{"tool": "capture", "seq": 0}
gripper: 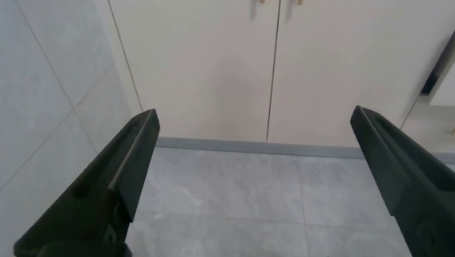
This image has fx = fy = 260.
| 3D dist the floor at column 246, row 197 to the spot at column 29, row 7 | 72 cm. |
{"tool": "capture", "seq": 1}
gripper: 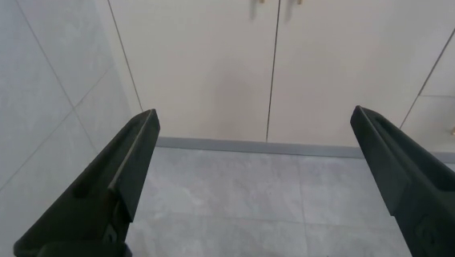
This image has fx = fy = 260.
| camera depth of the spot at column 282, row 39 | 64 cm. |
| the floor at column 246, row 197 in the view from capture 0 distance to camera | 87 cm. |
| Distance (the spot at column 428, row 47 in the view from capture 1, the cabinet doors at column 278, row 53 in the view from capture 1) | 36 cm. |
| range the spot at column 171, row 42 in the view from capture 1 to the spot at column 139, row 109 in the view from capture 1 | 27 cm. |
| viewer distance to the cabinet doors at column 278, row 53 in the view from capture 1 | 66 cm. |
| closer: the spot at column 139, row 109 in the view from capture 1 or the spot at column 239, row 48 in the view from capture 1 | The spot at column 239, row 48 in the view from capture 1. |
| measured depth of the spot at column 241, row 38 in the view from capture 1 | 64 cm. |
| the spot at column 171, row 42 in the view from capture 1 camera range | 67 cm. |
